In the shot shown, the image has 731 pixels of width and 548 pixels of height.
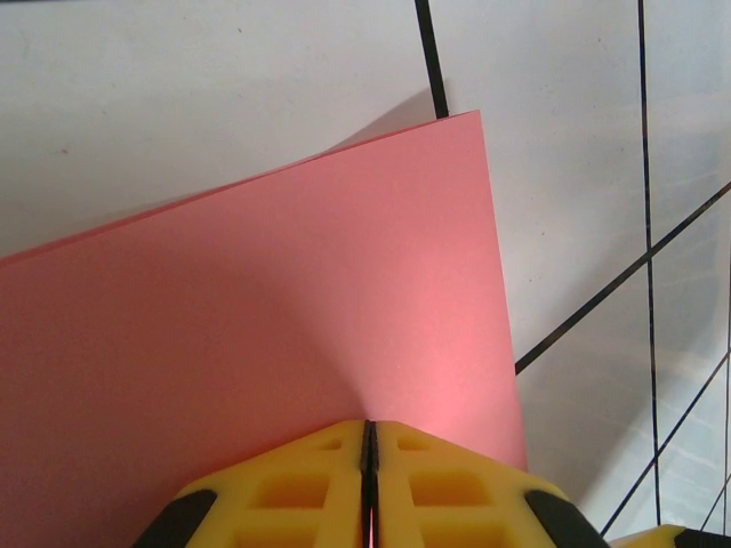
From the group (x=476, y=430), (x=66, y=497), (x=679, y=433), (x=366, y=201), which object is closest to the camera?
(x=66, y=497)

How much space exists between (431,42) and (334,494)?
8.6cm

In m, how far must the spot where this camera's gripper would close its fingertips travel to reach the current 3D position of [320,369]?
0.023

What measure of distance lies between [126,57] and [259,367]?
49mm

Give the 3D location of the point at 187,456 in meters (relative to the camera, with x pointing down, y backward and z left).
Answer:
(0.028, -0.070, 0.027)

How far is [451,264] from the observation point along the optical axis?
3.96 inches

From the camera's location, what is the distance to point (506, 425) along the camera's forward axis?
121 millimetres

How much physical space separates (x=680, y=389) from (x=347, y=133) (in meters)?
0.218

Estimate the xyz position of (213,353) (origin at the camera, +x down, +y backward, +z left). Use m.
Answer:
(0.012, -0.070, 0.023)

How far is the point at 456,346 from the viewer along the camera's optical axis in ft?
0.344

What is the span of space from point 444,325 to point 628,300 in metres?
0.103

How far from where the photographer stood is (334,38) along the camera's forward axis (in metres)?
0.079

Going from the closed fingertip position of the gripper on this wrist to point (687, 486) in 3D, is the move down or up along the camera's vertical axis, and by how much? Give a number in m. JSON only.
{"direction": "down", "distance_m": 0.079}

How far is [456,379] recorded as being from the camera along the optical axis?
105 millimetres

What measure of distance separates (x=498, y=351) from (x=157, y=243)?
3.36 inches

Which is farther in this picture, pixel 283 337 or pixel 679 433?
pixel 679 433

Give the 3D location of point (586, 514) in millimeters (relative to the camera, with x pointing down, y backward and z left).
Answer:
(89, -168, -84)

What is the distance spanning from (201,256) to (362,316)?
0.108ft

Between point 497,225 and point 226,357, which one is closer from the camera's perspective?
point 226,357

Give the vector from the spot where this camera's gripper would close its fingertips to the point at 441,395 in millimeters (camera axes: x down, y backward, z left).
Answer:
(-7, -9, -16)

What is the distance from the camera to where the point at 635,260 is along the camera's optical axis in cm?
16.6

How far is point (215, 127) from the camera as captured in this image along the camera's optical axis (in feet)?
0.224

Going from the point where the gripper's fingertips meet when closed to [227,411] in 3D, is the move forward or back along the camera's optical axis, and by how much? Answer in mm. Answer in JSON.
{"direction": "back", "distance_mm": 21}

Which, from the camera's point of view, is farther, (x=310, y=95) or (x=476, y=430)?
(x=476, y=430)

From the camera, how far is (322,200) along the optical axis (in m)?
0.079

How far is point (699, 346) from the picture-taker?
224 millimetres

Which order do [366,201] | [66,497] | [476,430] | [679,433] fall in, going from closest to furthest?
1. [66,497]
2. [366,201]
3. [476,430]
4. [679,433]
